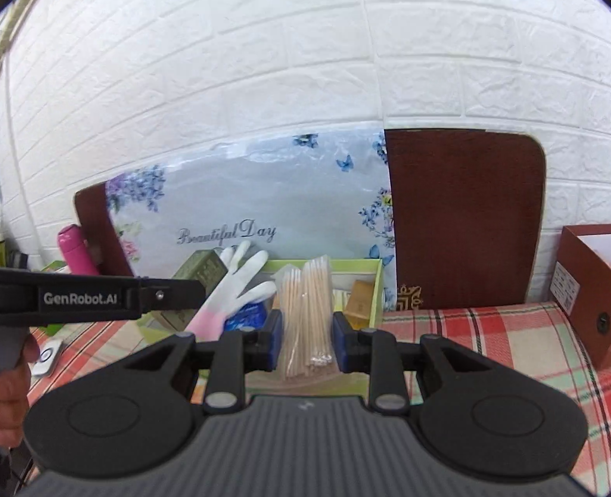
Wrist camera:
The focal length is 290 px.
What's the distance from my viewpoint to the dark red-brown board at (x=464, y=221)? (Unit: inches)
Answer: 12.4 inches
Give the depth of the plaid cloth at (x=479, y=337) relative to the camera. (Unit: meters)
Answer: 0.296 meters
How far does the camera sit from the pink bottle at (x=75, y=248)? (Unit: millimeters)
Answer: 461 millimeters
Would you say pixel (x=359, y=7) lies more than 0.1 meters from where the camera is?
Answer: Yes
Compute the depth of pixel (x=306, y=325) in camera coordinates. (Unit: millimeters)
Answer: 130 millimeters
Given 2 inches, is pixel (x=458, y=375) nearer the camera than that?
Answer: No
